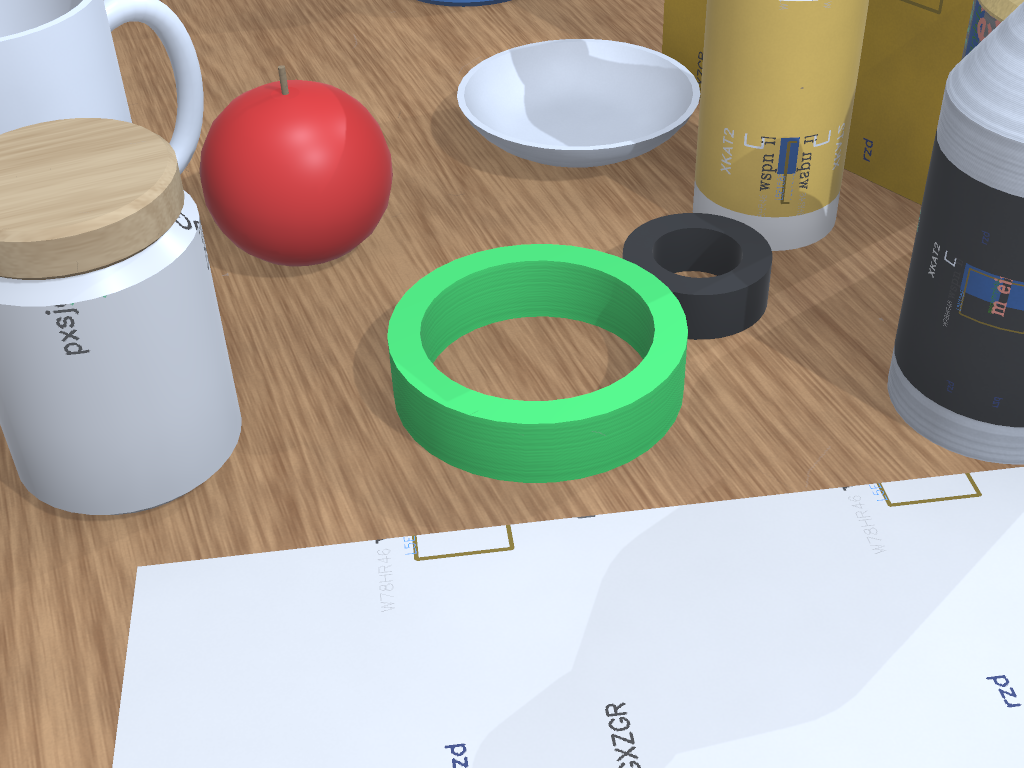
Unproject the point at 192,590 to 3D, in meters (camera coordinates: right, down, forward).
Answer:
(-0.091, 0.059, 0.371)

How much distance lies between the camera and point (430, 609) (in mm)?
363

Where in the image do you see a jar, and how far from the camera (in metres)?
(107, 321), 0.347 metres

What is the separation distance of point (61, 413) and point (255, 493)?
0.07 meters

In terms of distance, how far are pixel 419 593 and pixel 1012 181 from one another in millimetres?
196

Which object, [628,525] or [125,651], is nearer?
[125,651]

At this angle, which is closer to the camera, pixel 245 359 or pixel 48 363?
pixel 48 363

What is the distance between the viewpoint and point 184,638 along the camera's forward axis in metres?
0.36

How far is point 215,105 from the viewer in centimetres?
60.3

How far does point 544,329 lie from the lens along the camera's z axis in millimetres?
463

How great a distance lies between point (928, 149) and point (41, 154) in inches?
12.78

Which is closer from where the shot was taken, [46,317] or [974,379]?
[46,317]

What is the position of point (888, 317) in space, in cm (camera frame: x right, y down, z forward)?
(13.3, -2.3, 46.2)

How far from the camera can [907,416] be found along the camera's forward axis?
1.368 feet

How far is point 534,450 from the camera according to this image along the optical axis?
0.39 m

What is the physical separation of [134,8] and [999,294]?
0.995 feet

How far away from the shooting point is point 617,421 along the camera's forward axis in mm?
394

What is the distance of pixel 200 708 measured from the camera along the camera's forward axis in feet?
1.11
